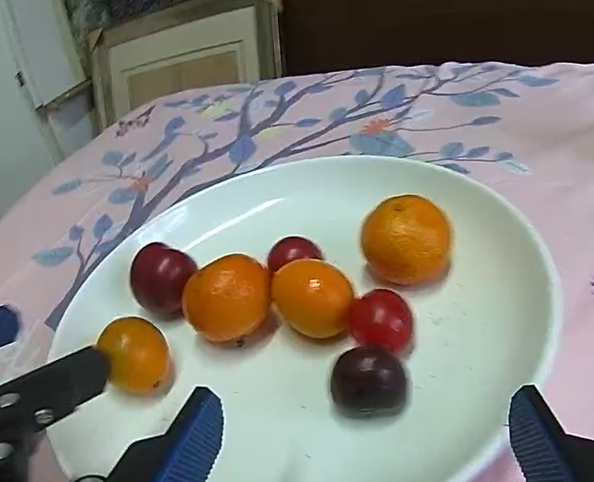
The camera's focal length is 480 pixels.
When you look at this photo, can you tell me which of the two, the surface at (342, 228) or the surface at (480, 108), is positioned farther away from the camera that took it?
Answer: The surface at (480, 108).
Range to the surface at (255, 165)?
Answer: 41.3 cm.
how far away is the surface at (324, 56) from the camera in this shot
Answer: 109.6 cm.
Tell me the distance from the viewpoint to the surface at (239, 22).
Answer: 110.6 cm.
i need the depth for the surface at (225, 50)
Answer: 115.1 cm.
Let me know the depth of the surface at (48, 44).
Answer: 124.8 cm.
